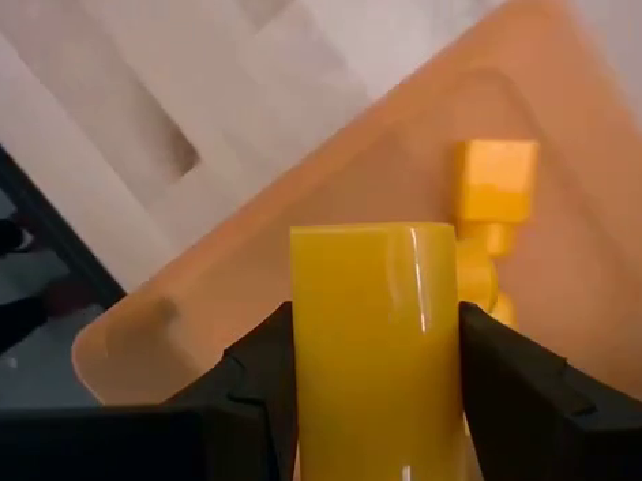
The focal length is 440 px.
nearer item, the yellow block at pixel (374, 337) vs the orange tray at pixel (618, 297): yellow block
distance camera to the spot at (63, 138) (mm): 262
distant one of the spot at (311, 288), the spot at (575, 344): spot at (575, 344)
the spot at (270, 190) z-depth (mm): 251
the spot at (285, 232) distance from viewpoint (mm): 255
